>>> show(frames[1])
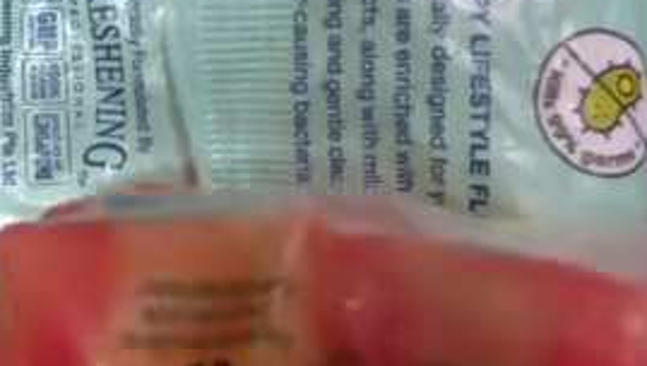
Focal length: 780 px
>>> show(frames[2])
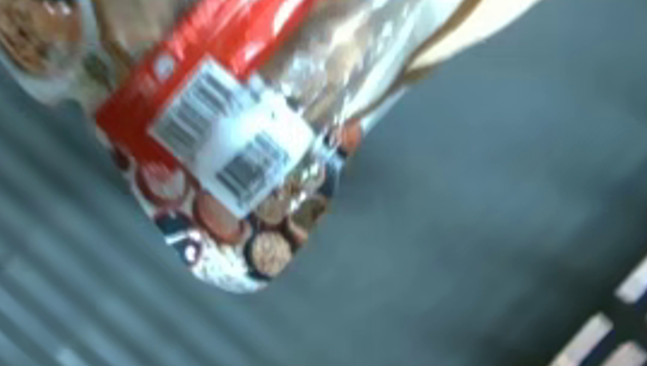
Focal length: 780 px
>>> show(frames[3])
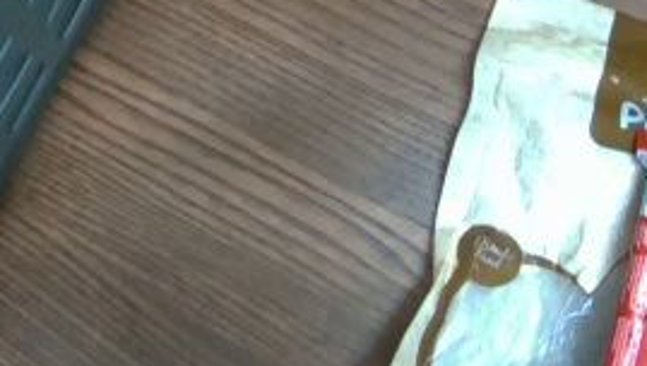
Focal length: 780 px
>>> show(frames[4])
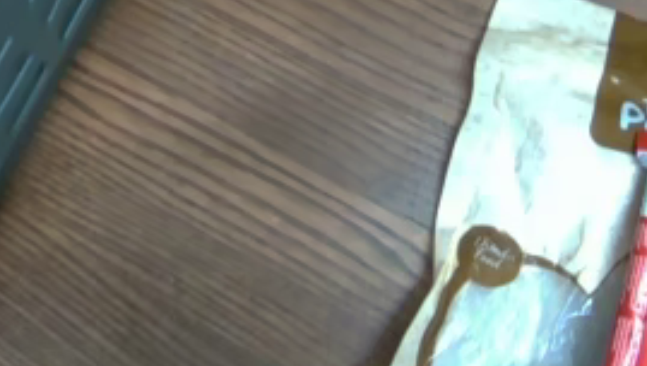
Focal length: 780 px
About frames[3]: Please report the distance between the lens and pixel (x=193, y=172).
12.0 in.
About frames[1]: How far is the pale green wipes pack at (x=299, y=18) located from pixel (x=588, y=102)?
1.1 in.
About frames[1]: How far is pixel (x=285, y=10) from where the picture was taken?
2.7 in.
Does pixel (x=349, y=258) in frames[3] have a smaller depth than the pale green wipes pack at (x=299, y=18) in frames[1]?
No.
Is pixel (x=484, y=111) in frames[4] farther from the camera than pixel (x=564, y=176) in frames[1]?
Yes.
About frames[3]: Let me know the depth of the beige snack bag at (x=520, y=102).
11.9 in.
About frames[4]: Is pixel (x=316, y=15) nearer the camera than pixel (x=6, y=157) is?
No.
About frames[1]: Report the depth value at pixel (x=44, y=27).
2.8 in.
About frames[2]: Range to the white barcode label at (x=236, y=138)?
10.0 in.
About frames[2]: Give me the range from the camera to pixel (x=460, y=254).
11.6 in.
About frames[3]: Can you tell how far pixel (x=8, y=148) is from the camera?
10.4 in.
